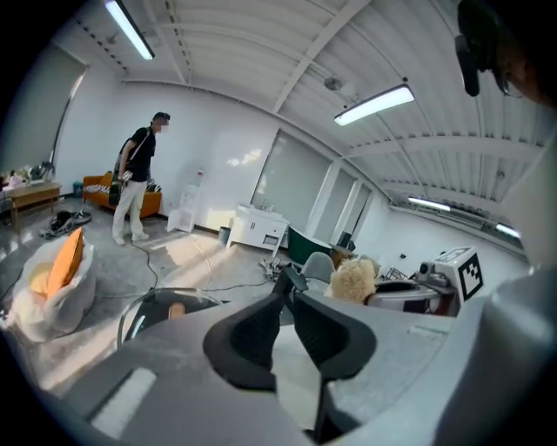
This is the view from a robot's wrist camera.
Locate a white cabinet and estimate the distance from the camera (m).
[258, 228], 2.26m
